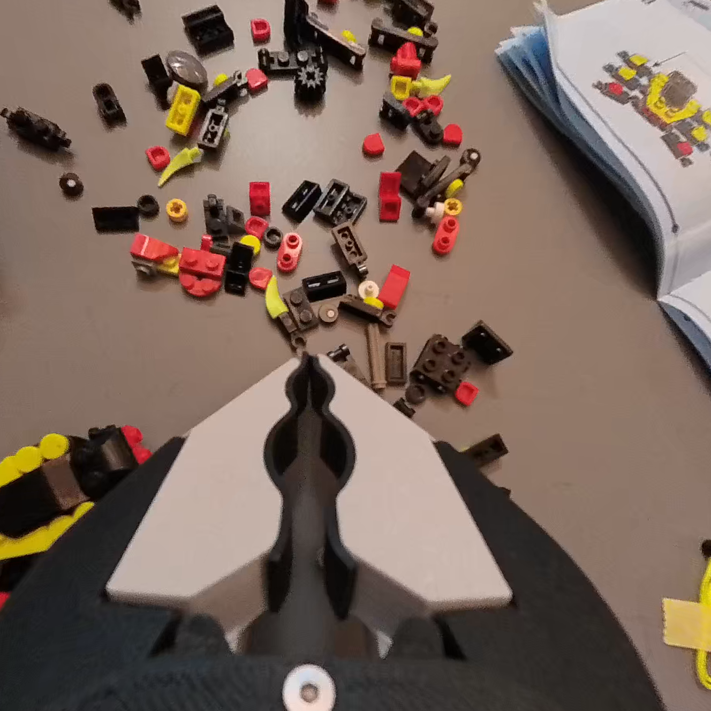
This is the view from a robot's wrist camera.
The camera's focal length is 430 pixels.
Tell me the distance from the camera to the spot at 591,161. Round it. Answer in a sentence. In this image, the depth of the spot at 591,161 is roughly 21 centimetres.
distance camera the spot at 4,179
Round it. Answer in a sentence. By my estimate, the spot at 4,179 is 16 centimetres from the camera.
Find the distance between the spot at 32,241 and the camera. Round it. Answer in a sentence. In camera coordinates, the spot at 32,241 has a depth of 16 centimetres.
Could you work out the distance between the spot at 591,161 and the spot at 32,241? Round it. Answer in a sentence. Measured in 3D, the distance from the spot at 591,161 to the spot at 32,241 is 23 centimetres.
What's the camera depth reading for the spot at 256,318? Round it. Answer in a sentence. The estimated depth of the spot at 256,318 from the camera is 16 centimetres.
camera to the spot at 81,36 distance pls
Round it. Answer in a sentence. Measured from the camera, the spot at 81,36 is 18 centimetres away.
Which sits in front relative to the camera, the spot at 632,322 or the spot at 620,613? Answer in a sentence. In the depth comparison of the spot at 632,322 and the spot at 620,613, the closer one is the spot at 620,613.
